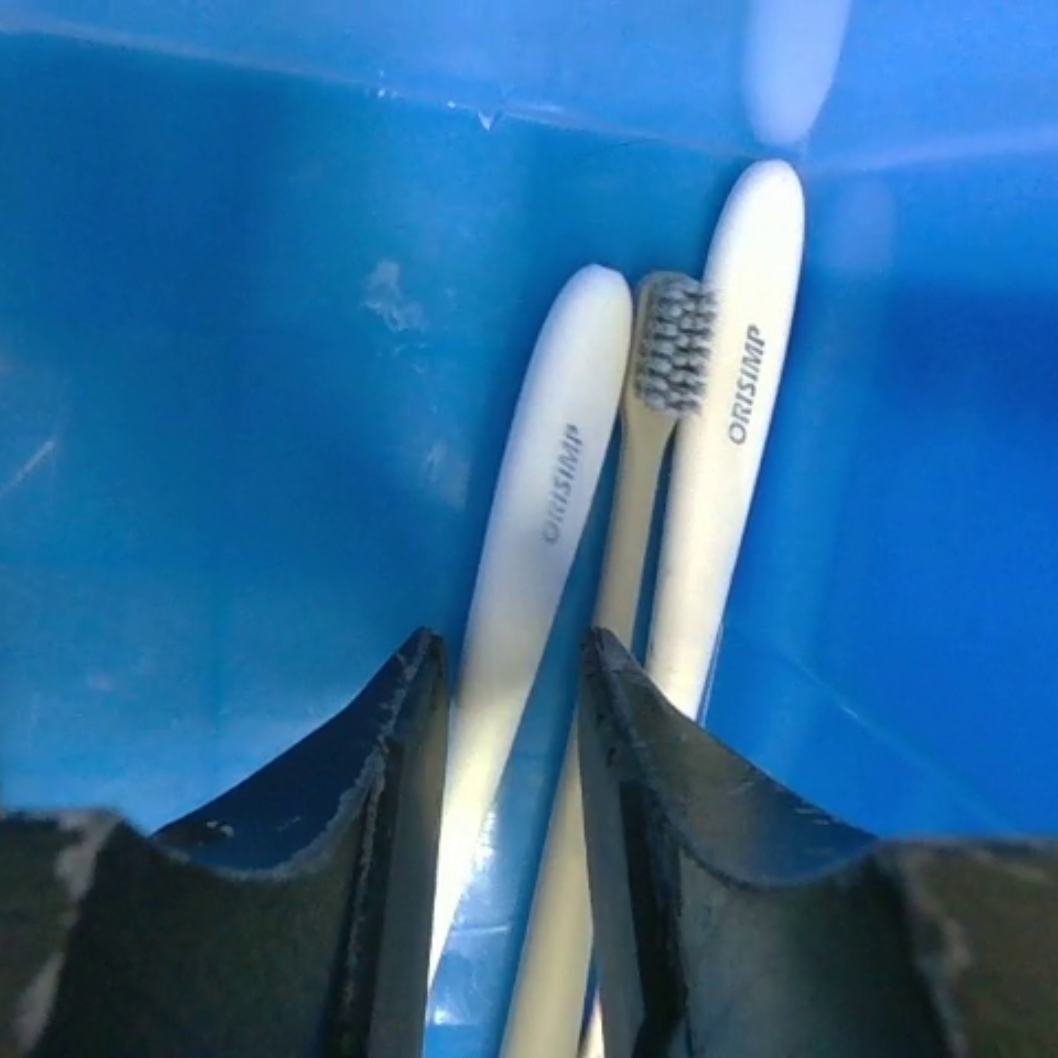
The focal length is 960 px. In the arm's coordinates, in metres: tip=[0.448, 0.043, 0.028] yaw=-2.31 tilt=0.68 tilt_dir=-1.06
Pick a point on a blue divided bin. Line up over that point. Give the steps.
Blue divided bin: pixel (499, 153)
Where the gripper would land: (511, 652)
Error right in the image ≈ -0.002 m
Error up in the image ≈ 0.074 m
Image right, in the arm's axes = (cos(yaw), sin(yaw)) = (cos(-2.31), sin(-2.31)) = (-0.674, -0.739)
Image up, in the arm's axes = (-sin(yaw), cos(yaw)) = (0.739, -0.674)
Move = error right × image right + error up × image up = -0.002 × (-0.674, -0.739) + 0.074 × (0.739, -0.674) = (0.056, -0.048) m
New position = tip + move = (0.448, 0.043) + (0.056, -0.048) = (0.504, -0.005) m
Length of the move = √(0.056² + (-0.048)²) = 0.074 m
Lined up to begin with (within 0.02 m)? 0.074 ≥ 0.02, so no
